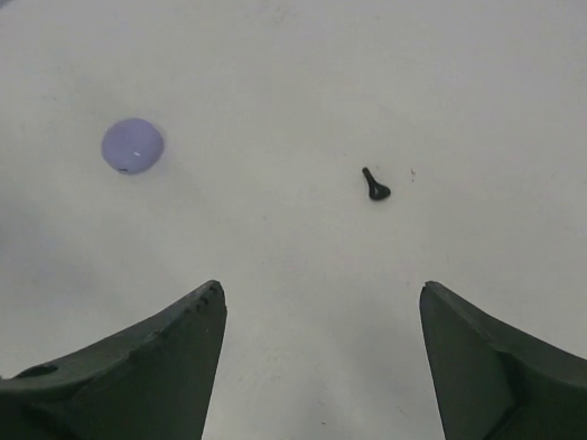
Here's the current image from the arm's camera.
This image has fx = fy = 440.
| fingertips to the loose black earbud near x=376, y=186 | 0.195m |
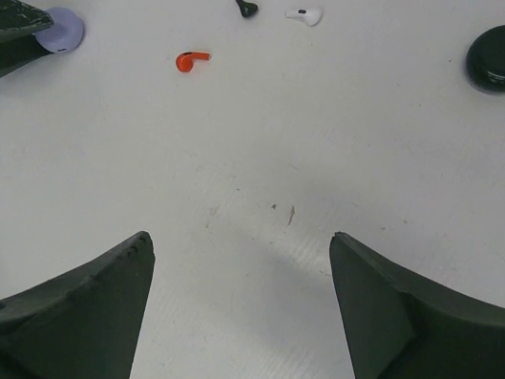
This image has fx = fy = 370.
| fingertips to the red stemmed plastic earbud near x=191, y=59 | 0.256m |
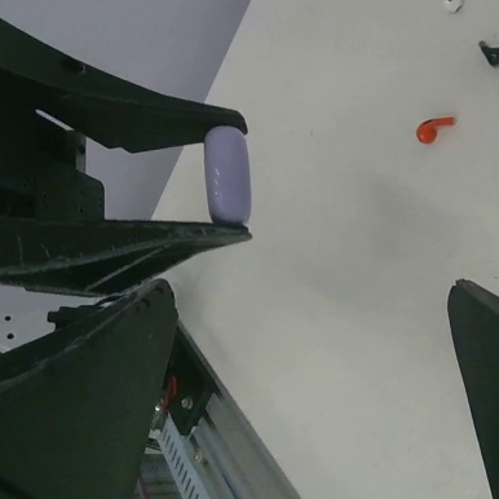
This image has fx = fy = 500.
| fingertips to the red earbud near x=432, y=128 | 0.287m |
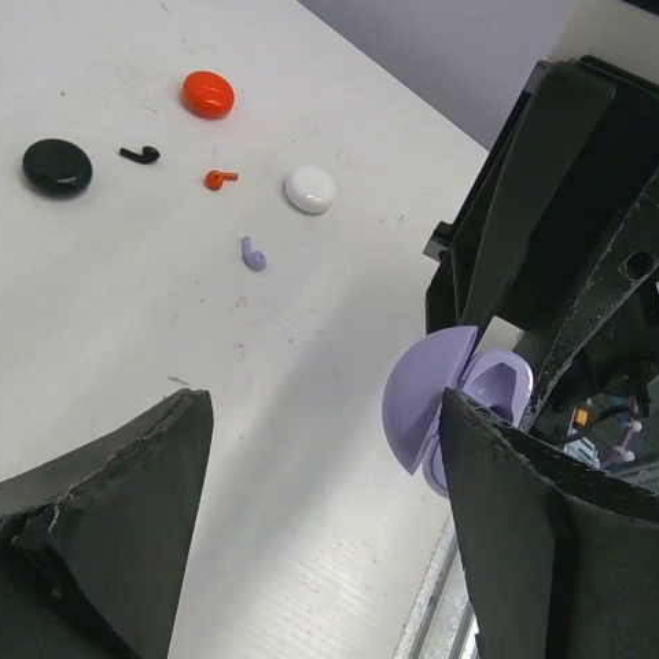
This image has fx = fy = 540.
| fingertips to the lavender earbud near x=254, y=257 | 0.321m |
